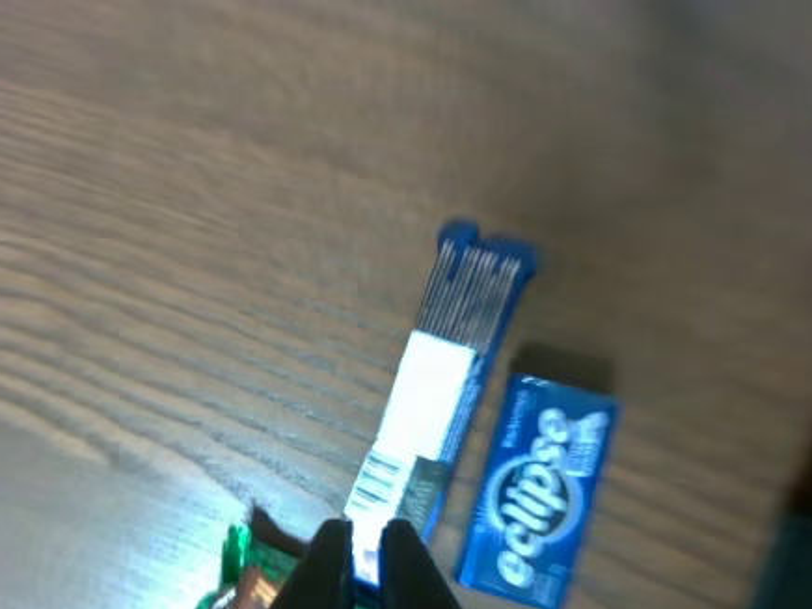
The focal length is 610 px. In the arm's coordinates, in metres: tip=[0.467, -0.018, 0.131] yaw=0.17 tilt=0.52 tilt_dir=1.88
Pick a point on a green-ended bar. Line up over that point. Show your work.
Green-ended bar: at (250, 578)
Where the gripper would land: (386, 450)
Gap right in the picture: about -0.050 m
Gap up in the picture: about -0.048 m
Picture right, in the arm's axes = (cos(yaw), sin(yaw)) = (cos(0.17), sin(0.17)) = (0.986, 0.169)
Picture up, in the arm's axes = (-sin(yaw), cos(yaw)) = (-0.169, 0.986)
Move = gap right * picture right + gap up * picture up = -0.050 * (0.986, 0.169) + (-0.048) * (-0.169, 0.986) = (-0.041, -0.056) m
Target = tip + move = (0.467, -0.018) + (-0.041, -0.056) = (0.426, -0.074) m
Length of the move = sqrt((-0.041)^2 + (-0.056)^2) = 0.069 m
Lined up before the move (within 0.02 m)? 0.069 >= 0.02, so no
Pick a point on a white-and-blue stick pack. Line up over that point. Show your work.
White-and-blue stick pack: at (434, 403)
Where the gripper would land: (386, 450)
Gap right in the picture: about 0.016 m
Gap up in the picture: about 0.018 m
Picture right, in the arm's axes = (cos(yaw), sin(yaw)) = (cos(0.17), sin(0.17)) = (0.986, 0.169)
Picture up, in the arm's axes = (-sin(yaw), cos(yaw)) = (-0.169, 0.986)
Move = gap right * picture right + gap up * picture up = 0.016 * (0.986, 0.169) + 0.018 * (-0.169, 0.986) = (0.013, 0.020) m
Target = tip + move = (0.467, -0.018) + (0.013, 0.020) = (0.480, 0.002) m
Length of the move = sqrt(0.013^2 + 0.020^2) = 0.024 m
Lined up before the move (within 0.02 m)? 0.024 >= 0.02, so no
